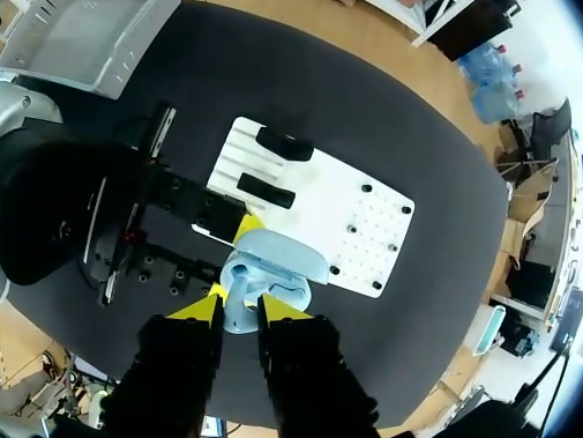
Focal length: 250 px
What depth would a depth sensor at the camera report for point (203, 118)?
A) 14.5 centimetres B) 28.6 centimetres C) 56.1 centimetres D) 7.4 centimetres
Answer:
B
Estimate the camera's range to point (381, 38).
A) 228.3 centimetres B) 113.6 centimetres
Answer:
B
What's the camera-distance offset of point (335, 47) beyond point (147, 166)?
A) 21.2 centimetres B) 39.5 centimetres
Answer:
A
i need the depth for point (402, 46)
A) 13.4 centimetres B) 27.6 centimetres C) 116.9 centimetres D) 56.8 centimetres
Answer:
C
